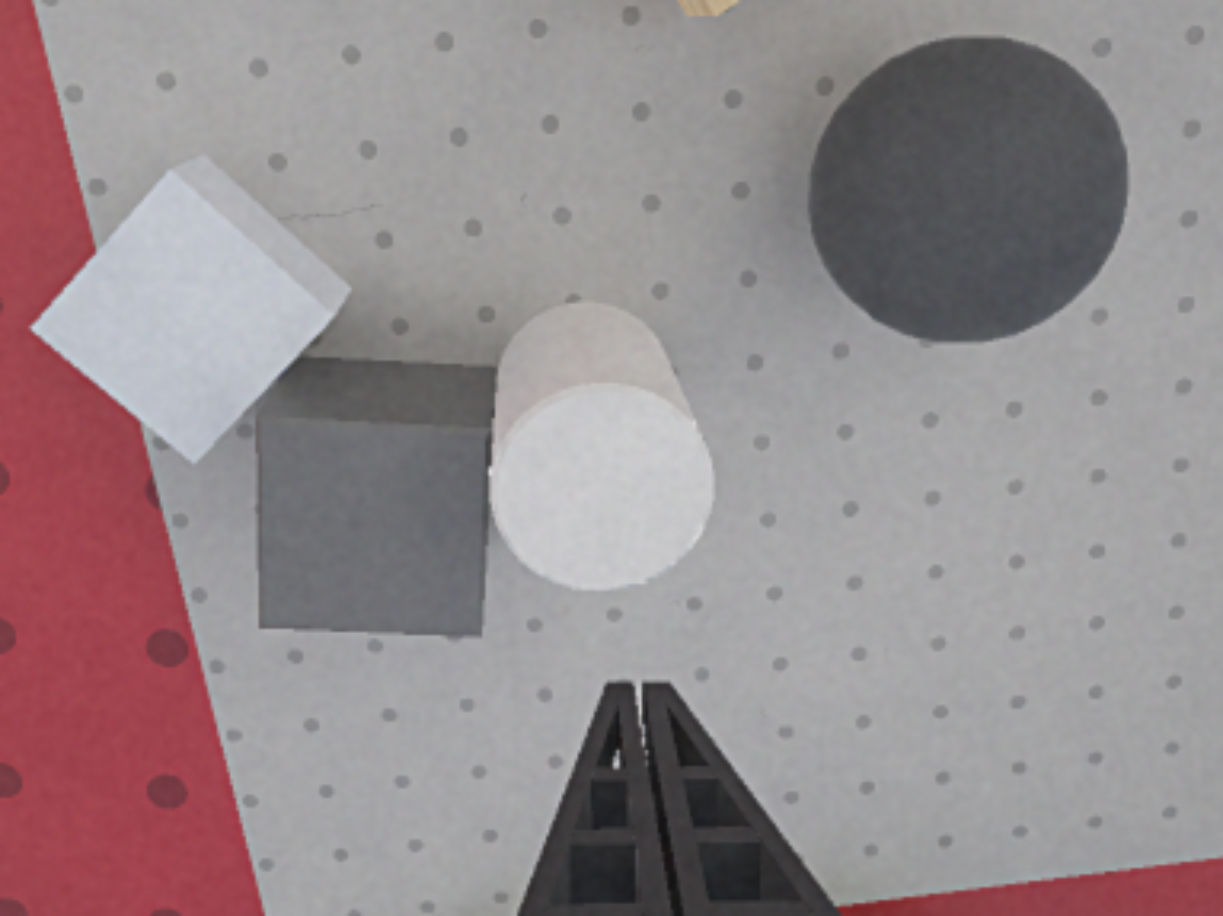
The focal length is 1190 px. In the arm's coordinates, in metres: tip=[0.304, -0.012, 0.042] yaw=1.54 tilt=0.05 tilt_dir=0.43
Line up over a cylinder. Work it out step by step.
Cylinder: at (595, 451)
Going straight down, the gripper lands at: (604, 507)
Gap right in the picture ~ -0.001 m
Gap up in the picture ~ 0.010 m
Picture right, in the arm's axes = (cos(yaw), sin(yaw)) = (cos(1.54), sin(1.54)) = (0.031, 1.000)
Picture up, in the arm's axes = (-sin(yaw), cos(yaw)) = (-1.000, 0.031)
Move = gap right * picture right + gap up * picture up = -0.001 * (0.031, 1.000) + 0.010 * (-1.000, 0.031) = (-0.010, -0.001) m
Target = tip + move = (0.304, -0.012) + (-0.010, -0.001) = (0.294, -0.013) m
Length of the move = sqrt((-0.010)**2 + (-0.001)**2) = 0.010 m
Already lined up (within 0.02 m)? 0.010 < 0.02, so yes
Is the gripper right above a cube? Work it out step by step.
Cube: at (375, 496)
Going straight down, the gripper lands at: (604, 507)
Gap right in the picture ~ -0.042 m
Gap up in the picture ~ -0.004 m
Picture right, in the arm's axes = (cos(yaw), sin(yaw)) = (cos(1.54), sin(1.54)) = (0.031, 1.000)
Picture up, in the arm's axes = (-sin(yaw), cos(yaw)) = (-1.000, 0.031)
Move = gap right * picture right + gap up * picture up = -0.042 * (0.031, 1.000) + (-0.004) * (-1.000, 0.031) = (0.003, -0.042) m
Target = tip + move = (0.304, -0.012) + (0.003, -0.042) = (0.307, -0.054) m
Length of the move = sqrt(0.003**2 + (-0.042)**2) = 0.042 m
Lined up (within 0.02 m)? 0.042 >= 0.02, so no
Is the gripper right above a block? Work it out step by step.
Block: at (193, 307)
Going straight down, the gripper lands at: (604, 507)
Gap right in the picture ~ -0.077 m
Gap up in the picture ~ 0.028 m
Picture right, in the arm's axes = (cos(yaw), sin(yaw)) = (cos(1.54), sin(1.54)) = (0.031, 1.000)
Picture up, in the arm's axes = (-sin(yaw), cos(yaw)) = (-1.000, 0.031)
Move = gap right * picture right + gap up * picture up = -0.077 * (0.031, 1.000) + 0.028 * (-1.000, 0.031) = (-0.030, -0.076) m
Target = tip + move = (0.304, -0.012) + (-0.030, -0.076) = (0.274, -0.088) m
Length of the move = sqrt((-0.030)**2 + (-0.076)**2) = 0.082 m
Lined up (within 0.02 m)? 0.082 >= 0.02, so no
